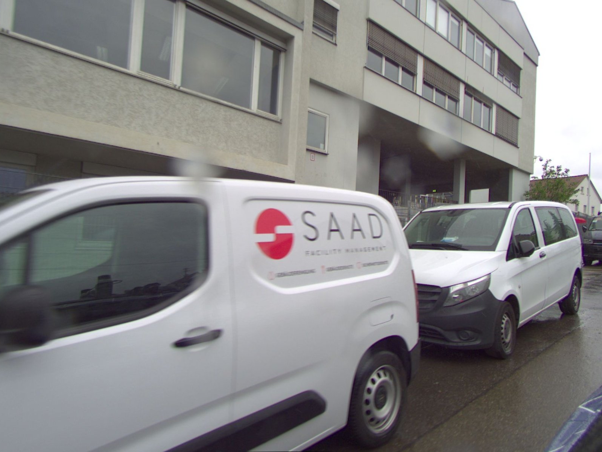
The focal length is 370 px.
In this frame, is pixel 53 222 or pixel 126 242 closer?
pixel 53 222

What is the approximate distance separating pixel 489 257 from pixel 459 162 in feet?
72.9

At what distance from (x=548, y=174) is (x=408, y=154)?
10.9 m

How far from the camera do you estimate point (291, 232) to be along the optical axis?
2.11m

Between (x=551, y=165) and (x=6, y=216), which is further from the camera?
(x=551, y=165)

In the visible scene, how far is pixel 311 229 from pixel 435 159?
1007 inches

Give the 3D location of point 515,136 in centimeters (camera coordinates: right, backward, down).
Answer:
(1440, -2547, -575)

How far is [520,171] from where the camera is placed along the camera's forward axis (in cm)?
2666

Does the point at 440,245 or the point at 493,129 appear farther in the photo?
the point at 493,129

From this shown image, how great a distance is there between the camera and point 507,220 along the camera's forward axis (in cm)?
488

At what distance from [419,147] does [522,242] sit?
19067mm

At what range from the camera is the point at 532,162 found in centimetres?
2746

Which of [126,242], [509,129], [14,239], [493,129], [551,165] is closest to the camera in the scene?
[14,239]

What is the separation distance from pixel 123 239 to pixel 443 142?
869 inches

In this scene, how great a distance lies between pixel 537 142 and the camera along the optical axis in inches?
1106

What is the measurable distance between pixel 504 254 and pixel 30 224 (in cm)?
475

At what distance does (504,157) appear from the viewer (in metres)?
24.2

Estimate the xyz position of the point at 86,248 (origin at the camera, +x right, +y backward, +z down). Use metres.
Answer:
(-0.84, -1.44, 0.08)

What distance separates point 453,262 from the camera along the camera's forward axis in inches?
176

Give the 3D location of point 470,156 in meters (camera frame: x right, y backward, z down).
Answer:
(10.89, -24.23, -4.31)

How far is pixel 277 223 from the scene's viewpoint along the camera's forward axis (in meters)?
2.12

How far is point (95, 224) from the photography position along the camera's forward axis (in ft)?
4.93

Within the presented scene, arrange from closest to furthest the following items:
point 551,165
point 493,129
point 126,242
1. point 126,242
2. point 493,129
3. point 551,165
